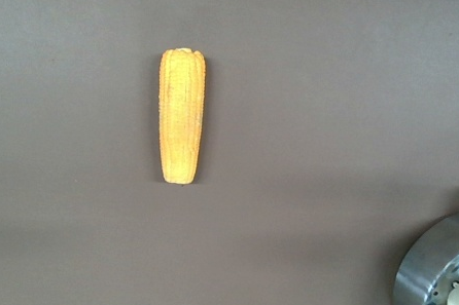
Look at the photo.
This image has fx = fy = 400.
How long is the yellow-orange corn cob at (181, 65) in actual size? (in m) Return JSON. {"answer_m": 0.152}
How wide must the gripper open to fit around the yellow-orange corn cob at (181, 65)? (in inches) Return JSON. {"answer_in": 1.9}
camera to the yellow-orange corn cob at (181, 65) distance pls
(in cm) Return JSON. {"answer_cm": 43.2}
